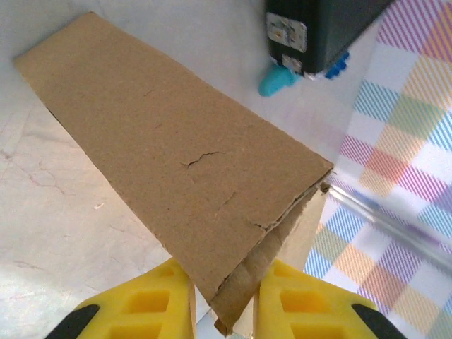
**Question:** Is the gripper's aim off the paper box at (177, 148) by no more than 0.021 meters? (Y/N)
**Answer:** N.

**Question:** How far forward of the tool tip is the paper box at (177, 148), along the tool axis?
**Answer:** 0.7 inches.

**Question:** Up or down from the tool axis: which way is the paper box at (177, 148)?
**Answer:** Up.

